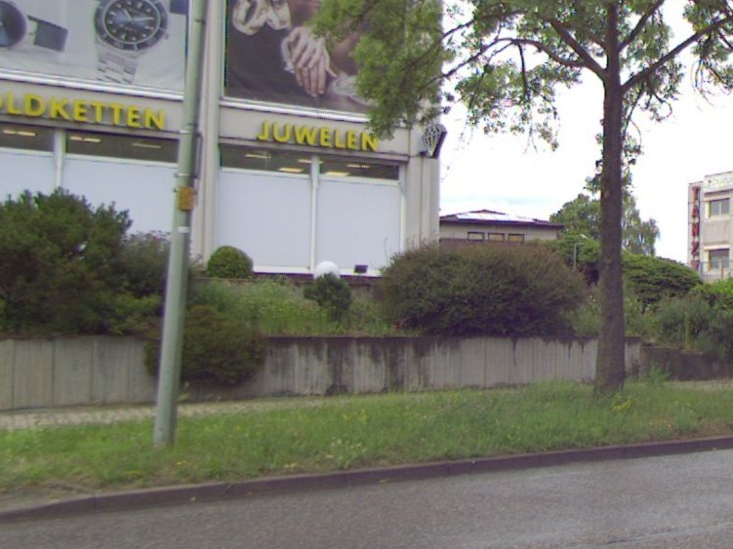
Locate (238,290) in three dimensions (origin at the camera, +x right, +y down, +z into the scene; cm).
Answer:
(-203, 26, 1699)

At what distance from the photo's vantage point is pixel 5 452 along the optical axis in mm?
9783

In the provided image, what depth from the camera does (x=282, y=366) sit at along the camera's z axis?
16441 mm

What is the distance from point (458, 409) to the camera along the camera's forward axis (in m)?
10.4

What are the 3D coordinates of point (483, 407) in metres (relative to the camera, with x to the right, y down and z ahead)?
(1.32, 1.45, 10.86)

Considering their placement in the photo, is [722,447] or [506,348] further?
[506,348]

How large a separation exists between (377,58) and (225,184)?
381 inches

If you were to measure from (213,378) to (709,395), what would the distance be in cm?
783

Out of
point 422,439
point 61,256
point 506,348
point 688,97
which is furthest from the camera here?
point 506,348

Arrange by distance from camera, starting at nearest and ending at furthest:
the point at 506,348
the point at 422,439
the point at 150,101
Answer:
the point at 422,439 < the point at 506,348 < the point at 150,101

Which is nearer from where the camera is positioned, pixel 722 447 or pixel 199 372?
pixel 722 447

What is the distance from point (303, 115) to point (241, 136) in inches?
56.4

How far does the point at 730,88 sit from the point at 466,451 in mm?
7858

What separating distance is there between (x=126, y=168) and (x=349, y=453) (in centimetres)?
1363

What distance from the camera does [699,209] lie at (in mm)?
55691

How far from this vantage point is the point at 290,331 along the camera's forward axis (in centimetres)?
1676

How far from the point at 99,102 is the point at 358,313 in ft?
23.6

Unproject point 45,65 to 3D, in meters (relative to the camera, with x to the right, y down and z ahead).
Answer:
(-6.09, -3.95, 20.94)

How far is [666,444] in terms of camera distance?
397 inches

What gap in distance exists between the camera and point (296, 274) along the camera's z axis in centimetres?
1926

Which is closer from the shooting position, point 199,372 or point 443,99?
point 443,99

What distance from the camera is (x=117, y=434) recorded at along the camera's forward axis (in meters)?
10.2

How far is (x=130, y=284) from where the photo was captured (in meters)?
16.3
